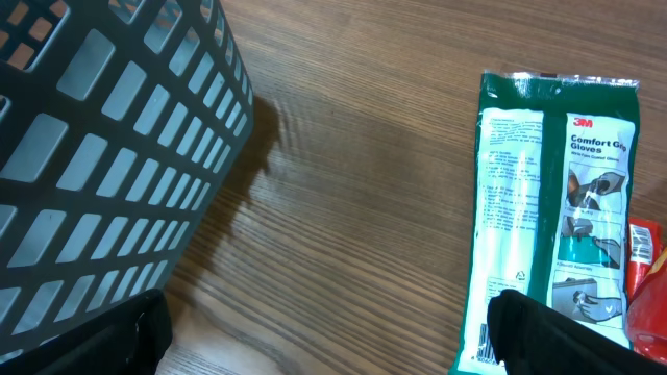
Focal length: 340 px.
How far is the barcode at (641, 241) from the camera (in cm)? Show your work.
Real span ≈ 3.0 cm
Edges: (641, 227), (641, 261)
Span in pixels = 261 - 227 = 34 px
Depth = focal length × real span / span in pixels = 340 × 3.0 / 34 = 30.0 cm
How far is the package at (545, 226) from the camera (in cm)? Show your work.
Real span ≈ 12.7 cm
Edges: (473, 222), (625, 231)
Span in pixels = √((625 - 473)² + (231 - 222)²) = 152 px
Depth = focal length × real span / span in pixels = 340 × 12.7 / 152 = 28.4 cm
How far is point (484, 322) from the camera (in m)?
0.277
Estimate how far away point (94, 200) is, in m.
0.161
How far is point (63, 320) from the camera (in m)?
0.182
